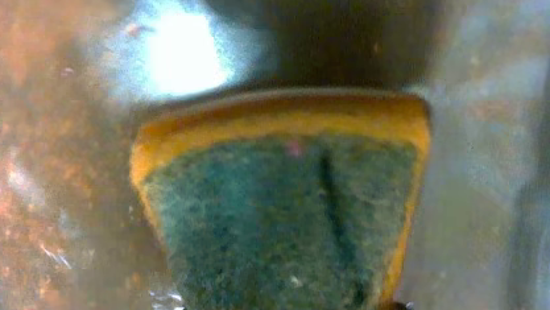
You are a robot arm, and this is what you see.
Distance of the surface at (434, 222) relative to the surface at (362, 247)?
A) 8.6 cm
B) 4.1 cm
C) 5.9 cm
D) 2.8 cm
D) 2.8 cm
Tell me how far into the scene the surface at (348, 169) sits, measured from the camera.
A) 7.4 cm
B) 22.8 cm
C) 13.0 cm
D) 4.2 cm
A) 7.4 cm
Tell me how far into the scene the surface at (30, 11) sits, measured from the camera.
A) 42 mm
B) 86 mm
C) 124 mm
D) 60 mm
B) 86 mm
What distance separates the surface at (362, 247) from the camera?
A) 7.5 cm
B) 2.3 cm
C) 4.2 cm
A) 7.5 cm
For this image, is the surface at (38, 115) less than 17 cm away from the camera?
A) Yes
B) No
A) Yes
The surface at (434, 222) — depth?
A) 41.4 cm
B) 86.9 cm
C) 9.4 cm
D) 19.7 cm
C) 9.4 cm
